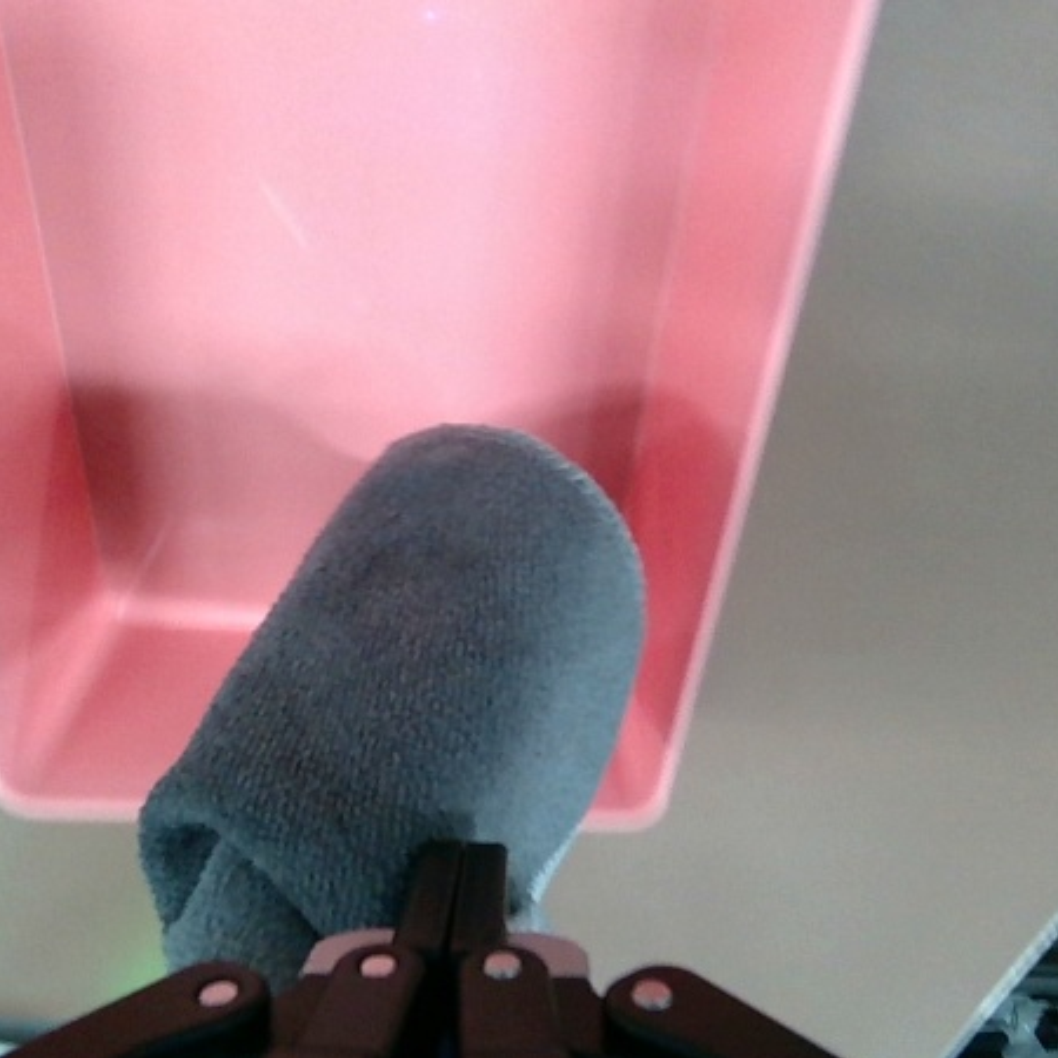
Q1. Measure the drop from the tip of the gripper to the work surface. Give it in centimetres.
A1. ~22.8 cm

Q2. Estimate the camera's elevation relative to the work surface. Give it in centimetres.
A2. ~33.2 cm

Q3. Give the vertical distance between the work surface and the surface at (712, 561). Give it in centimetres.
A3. ~9.4 cm

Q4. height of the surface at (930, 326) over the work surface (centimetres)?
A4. ~0.0 cm

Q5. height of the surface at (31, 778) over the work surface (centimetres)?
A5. ~9.1 cm

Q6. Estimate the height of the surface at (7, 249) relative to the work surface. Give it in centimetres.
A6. ~2.3 cm

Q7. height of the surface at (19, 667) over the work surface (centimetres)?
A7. ~7.2 cm

